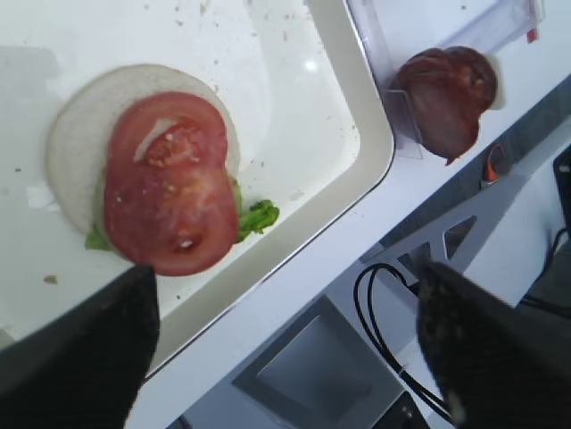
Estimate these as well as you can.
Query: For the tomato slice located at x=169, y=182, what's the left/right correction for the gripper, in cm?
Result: Left 5.8 centimeters
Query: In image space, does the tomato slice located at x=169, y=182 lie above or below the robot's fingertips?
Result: Above
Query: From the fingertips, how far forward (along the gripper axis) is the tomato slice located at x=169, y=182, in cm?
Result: 10.1 centimeters
